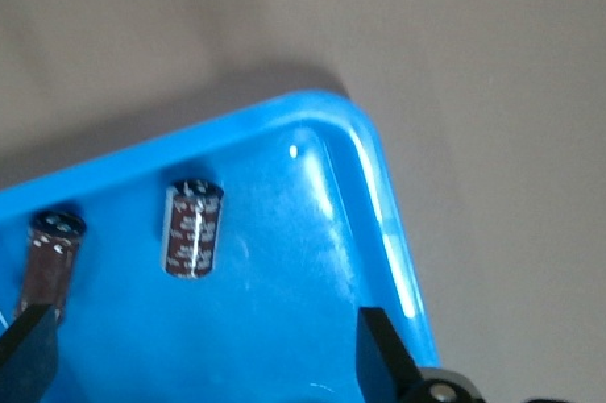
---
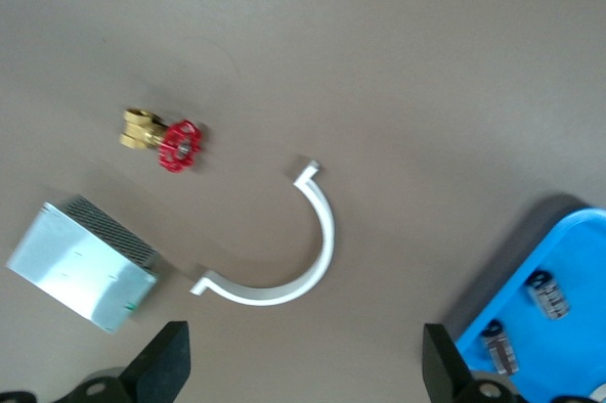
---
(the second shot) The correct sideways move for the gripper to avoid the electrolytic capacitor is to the left.
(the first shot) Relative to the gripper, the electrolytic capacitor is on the left.
